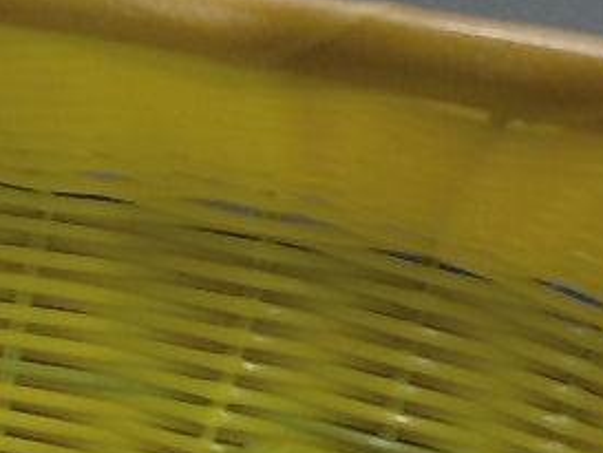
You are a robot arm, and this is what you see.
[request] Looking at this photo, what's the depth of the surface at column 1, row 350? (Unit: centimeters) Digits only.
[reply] 20.3
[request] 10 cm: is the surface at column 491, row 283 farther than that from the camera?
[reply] yes
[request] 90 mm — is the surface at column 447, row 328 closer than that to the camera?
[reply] no
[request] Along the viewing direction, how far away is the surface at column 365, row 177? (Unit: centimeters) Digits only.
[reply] 16.7
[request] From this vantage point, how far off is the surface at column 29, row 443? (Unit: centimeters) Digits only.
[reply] 19.8
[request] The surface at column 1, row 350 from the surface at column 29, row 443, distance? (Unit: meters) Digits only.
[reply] 0.019
